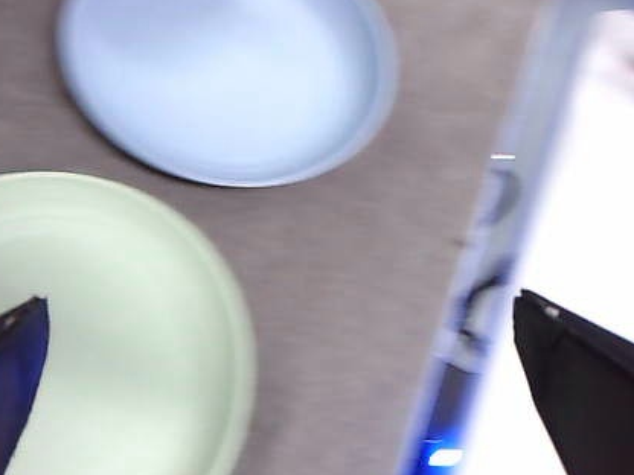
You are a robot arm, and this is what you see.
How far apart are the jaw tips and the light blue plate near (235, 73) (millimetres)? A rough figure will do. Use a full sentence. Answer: The light blue plate near (235, 73) sits 326mm from the gripper's fingertips.
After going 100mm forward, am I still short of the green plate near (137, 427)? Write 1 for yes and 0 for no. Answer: 1
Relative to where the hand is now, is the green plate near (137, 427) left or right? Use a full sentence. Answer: From the hand's current position, the green plate near (137, 427) is to the left.
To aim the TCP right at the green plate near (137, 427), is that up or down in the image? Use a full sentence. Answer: For the fingers to point right at the green plate near (137, 427), the wrist-cam view says move down.
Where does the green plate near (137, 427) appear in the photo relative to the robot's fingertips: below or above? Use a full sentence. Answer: In the photo, the green plate near (137, 427) is below the robot's fingertips.
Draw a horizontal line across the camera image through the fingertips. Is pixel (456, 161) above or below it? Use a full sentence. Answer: In the camera image, pixel (456, 161) is above the fingertips.
